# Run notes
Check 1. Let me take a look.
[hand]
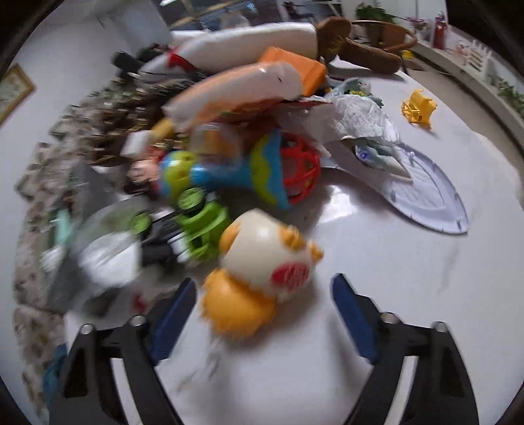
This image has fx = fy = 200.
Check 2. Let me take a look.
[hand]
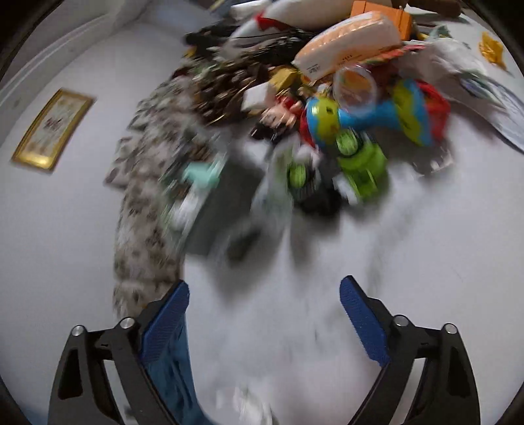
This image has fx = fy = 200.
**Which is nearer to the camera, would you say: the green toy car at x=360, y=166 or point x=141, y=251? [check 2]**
The green toy car at x=360, y=166

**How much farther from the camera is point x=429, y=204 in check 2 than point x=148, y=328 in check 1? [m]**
0.068 meters

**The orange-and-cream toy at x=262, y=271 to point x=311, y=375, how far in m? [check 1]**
0.095 meters

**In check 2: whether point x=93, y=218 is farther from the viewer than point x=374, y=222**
Yes

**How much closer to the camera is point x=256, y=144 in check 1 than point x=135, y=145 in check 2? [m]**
1.236 meters

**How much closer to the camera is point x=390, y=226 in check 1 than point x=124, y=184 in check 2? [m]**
1.099 meters

